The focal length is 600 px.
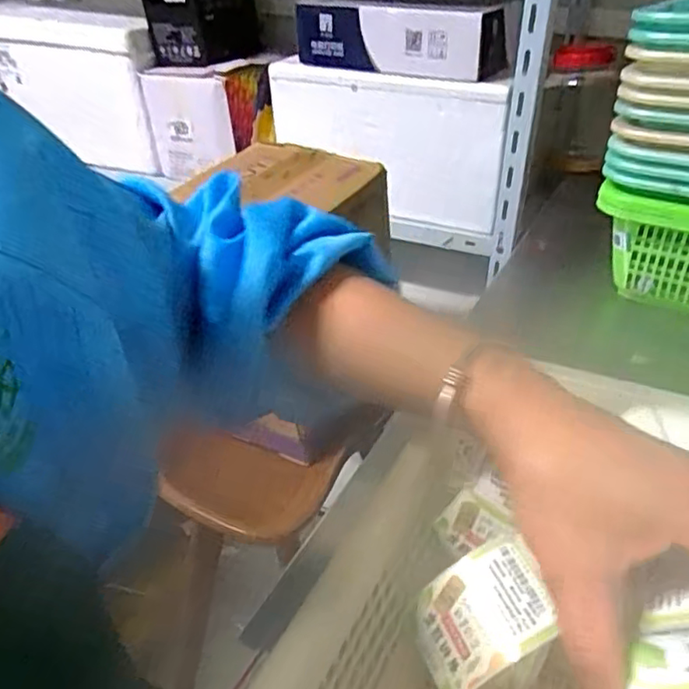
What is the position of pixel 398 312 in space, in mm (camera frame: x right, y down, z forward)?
(26, -13, 283)

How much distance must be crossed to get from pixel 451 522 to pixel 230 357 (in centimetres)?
13.8

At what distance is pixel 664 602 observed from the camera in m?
0.20

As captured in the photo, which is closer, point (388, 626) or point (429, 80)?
point (388, 626)

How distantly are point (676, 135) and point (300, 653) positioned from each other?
21.03 inches

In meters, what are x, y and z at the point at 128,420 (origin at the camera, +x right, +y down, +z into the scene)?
(-0.084, 0.032, 0.246)

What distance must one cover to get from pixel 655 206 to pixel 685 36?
0.14m

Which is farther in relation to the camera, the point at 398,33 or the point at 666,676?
the point at 398,33

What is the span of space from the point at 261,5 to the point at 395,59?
1.543 ft

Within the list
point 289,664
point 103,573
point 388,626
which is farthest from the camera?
point 388,626

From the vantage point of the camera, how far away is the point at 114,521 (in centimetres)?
25.5

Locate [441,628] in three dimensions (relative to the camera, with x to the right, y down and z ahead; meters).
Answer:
(0.047, 0.137, 0.272)

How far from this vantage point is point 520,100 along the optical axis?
87.6 centimetres

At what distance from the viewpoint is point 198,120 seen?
1202mm

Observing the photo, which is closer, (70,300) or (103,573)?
(70,300)

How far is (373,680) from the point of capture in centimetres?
28.0

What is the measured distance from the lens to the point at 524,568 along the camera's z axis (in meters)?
0.27

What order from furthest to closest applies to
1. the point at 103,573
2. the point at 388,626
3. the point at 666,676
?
the point at 388,626 → the point at 103,573 → the point at 666,676

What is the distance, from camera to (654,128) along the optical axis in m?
0.55

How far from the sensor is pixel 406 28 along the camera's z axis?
3.009 ft

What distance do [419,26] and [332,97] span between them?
20.0 centimetres

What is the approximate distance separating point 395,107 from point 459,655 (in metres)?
0.89

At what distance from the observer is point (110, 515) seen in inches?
9.95
